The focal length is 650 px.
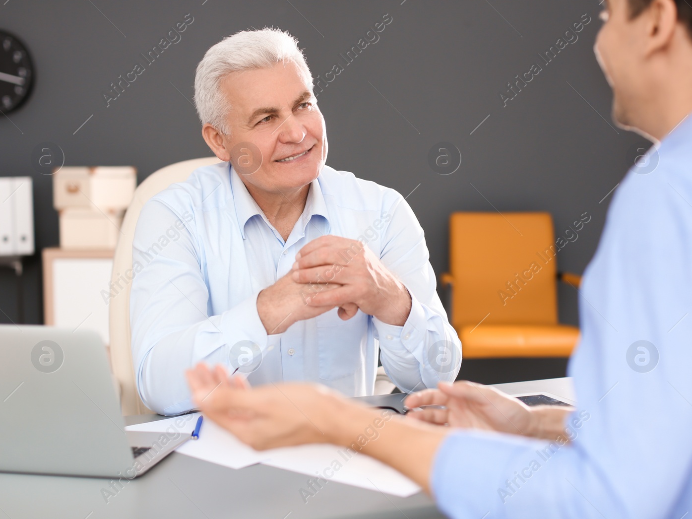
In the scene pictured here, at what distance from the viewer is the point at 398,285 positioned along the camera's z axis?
1.45 metres

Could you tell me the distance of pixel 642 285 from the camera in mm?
565

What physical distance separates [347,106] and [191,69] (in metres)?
0.98

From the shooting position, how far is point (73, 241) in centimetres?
361

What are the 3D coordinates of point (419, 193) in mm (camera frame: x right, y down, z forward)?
(470, -424, 4152)

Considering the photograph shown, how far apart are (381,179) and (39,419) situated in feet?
11.0

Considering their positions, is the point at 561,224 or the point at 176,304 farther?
the point at 561,224

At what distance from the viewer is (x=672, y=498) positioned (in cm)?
57

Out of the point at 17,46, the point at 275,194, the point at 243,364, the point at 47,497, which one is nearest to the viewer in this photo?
the point at 47,497

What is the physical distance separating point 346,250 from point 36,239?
131 inches

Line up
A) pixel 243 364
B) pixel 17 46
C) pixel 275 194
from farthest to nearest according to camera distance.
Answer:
pixel 17 46 > pixel 275 194 > pixel 243 364

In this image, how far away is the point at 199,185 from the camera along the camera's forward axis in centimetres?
175

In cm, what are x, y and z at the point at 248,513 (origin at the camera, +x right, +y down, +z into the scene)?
(-13, 33, 84)

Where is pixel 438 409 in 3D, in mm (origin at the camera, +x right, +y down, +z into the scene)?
(163, 263, 1143)

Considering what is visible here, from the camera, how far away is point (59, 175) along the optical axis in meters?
3.58

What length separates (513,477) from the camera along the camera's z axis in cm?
61

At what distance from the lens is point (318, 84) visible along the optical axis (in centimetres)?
402

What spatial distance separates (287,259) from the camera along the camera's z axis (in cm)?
170

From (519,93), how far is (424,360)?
3.08 meters

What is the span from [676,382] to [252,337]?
927mm

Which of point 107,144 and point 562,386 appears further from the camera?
point 107,144

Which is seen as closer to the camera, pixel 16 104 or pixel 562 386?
pixel 562 386

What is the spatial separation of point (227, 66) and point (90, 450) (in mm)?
1080
